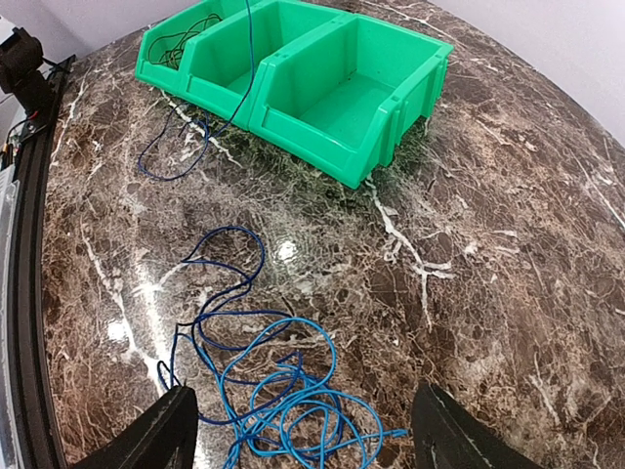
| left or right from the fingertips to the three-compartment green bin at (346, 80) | right |
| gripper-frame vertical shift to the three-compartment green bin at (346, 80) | 9.5 cm up |
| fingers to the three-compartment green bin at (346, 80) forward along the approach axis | 34.6 cm |
